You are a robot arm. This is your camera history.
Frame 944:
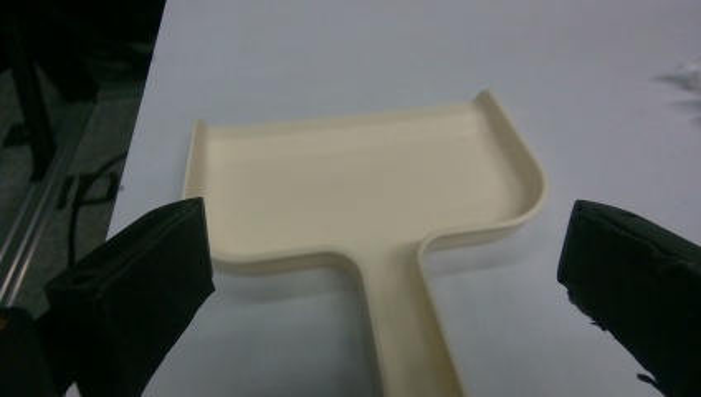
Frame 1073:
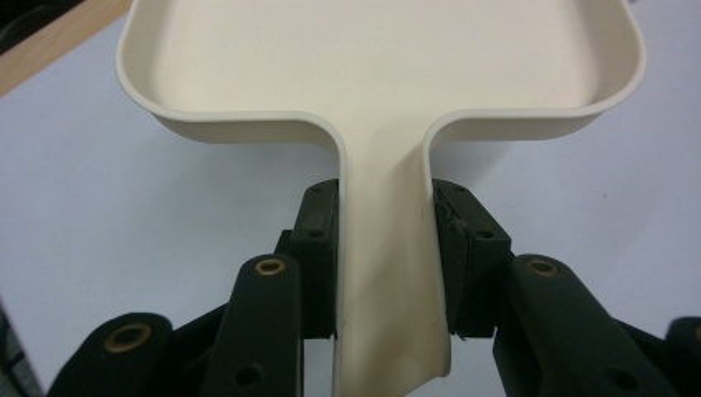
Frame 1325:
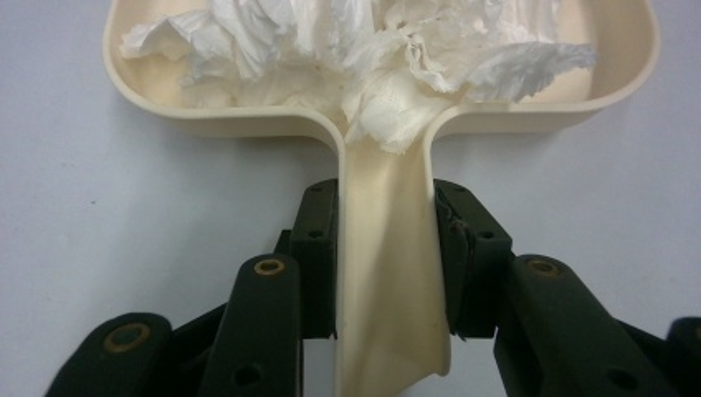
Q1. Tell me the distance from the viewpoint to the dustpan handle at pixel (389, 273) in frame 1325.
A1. The depth is 92 millimetres.

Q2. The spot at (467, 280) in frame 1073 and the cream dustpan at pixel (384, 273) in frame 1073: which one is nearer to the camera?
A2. the spot at (467, 280) in frame 1073

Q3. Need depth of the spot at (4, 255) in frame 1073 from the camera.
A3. Roughly 231 millimetres from the viewpoint.

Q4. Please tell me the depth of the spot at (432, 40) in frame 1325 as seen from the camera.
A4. Depth: 98 millimetres.

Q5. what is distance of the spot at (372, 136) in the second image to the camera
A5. 113 millimetres.

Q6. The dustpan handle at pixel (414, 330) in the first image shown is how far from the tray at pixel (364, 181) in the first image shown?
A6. Around 82 millimetres.

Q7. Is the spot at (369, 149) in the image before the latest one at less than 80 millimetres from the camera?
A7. no

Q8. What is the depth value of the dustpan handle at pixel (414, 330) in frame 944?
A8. 148 millimetres from the camera.

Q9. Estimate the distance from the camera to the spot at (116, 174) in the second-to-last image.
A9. The depth is 247 millimetres.

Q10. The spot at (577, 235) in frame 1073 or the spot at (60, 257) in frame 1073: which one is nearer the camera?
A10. The spot at (577, 235) in frame 1073 is nearer the lens.

